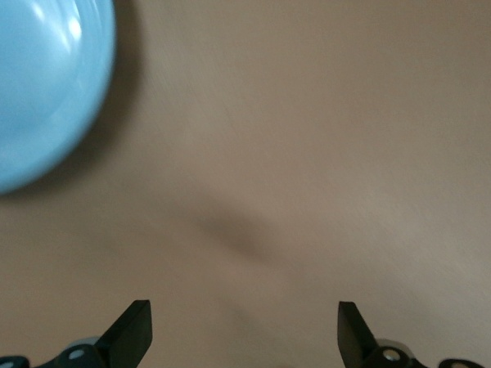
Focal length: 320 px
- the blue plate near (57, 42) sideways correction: Left: 120 millimetres
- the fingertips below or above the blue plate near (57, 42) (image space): Below
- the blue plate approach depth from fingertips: 48 millimetres
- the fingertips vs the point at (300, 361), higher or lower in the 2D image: Higher
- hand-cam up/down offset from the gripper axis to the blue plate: Up: 158 millimetres
